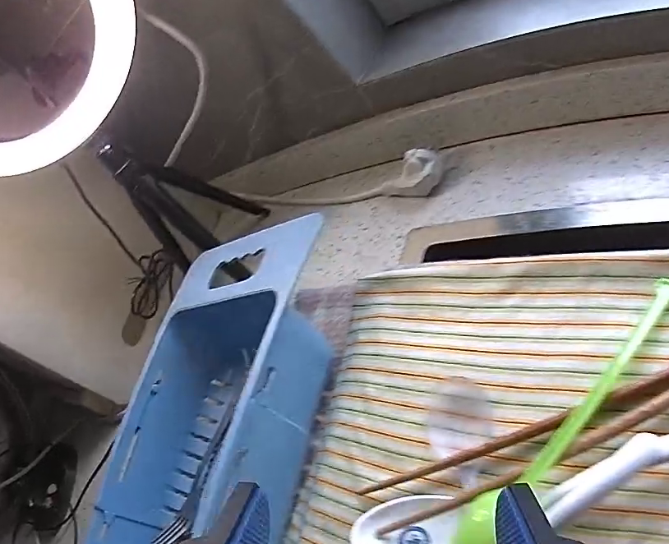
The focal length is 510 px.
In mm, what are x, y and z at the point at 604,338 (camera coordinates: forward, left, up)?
(220, -131, -29)

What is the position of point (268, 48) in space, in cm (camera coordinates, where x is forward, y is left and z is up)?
(42.3, 6.2, 20.2)

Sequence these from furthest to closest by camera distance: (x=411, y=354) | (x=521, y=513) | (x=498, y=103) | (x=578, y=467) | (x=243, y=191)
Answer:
(x=243, y=191)
(x=498, y=103)
(x=411, y=354)
(x=578, y=467)
(x=521, y=513)

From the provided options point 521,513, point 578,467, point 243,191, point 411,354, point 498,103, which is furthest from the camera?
point 243,191

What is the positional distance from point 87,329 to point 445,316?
0.41 meters

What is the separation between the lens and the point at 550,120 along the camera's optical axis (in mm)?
372

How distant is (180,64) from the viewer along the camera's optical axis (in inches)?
17.25

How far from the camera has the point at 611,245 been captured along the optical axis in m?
0.28

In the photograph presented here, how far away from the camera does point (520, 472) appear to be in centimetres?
19.7

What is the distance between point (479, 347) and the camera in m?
0.26

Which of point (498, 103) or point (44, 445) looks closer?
point (498, 103)

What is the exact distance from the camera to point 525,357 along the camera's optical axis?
24.2cm

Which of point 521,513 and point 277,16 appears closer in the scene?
point 521,513

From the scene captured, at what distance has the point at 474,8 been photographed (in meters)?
0.40

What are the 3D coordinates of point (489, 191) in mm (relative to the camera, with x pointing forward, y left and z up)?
(382, -119, 66)

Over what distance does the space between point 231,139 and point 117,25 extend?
0.21m

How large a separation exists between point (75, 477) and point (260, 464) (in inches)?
16.55

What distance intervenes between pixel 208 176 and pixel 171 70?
186mm

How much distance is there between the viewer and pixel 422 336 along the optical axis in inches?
11.47

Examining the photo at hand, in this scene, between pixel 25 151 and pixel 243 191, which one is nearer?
pixel 25 151

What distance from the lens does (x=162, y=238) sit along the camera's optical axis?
500 millimetres

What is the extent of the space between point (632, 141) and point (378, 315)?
0.752ft

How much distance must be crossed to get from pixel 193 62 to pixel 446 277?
0.31 meters
